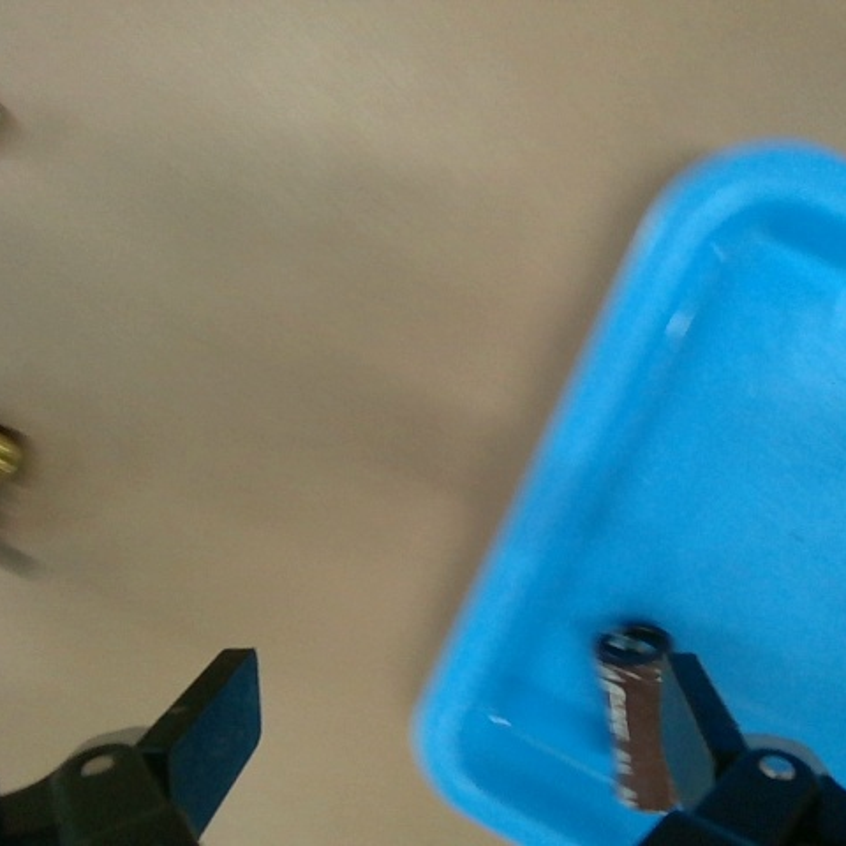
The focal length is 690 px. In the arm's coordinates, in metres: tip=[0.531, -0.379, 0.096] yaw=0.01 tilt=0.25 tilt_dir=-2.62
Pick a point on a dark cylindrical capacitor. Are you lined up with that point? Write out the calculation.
Dark cylindrical capacitor: pixel (631, 653)
Spot straight below the gripper: (518, 569)
Gap right in the image ≈ 0.039 m
Gap up in the image ≈ -0.034 m
Image right, in the arm's axes = (cos(yaw), sin(yaw)) = (cos(0.01), sin(0.01)) = (1.000, 0.010)
Image up, in the arm's axes = (-sin(yaw), cos(yaw)) = (-0.010, 1.000)
Move = gap right * image right + gap up * image up = 0.039 * (1.000, 0.010) + (-0.034) * (-0.010, 1.000) = (0.039, -0.034) m
Target = tip + move = (0.531, -0.379) + (0.039, -0.034) = (0.570, -0.413) m
Length of the move = sqrt(0.039^2 + (-0.034)^2) = 0.052 m
Lined up (within 0.02 m)? 0.052 >= 0.02, so no
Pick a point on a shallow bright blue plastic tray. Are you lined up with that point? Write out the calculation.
Shallow bright blue plastic tray: pixel (797, 467)
Spot straight below the gripper: (518, 569)
Gap right in the image ≈ 0.092 m
Gap up in the image ≈ 0.032 m
Image right, in the arm's axes = (cos(yaw), sin(yaw)) = (cos(0.01), sin(0.01)) = (1.000, 0.010)
Image up, in the arm's axes = (-sin(yaw), cos(yaw)) = (-0.010, 1.000)
Move = gap right * image right + gap up * image up = 0.092 * (1.000, 0.010) + 0.032 * (-0.010, 1.000) = (0.092, 0.033) m
Target = tip + move = (0.531, -0.379) + (0.092, 0.033) = (0.623, -0.346) m
Length of the move = sqrt(0.092^2 + 0.033^2) = 0.098 m
Lined up (within 0.02 m)? 0.098 >= 0.02, so no
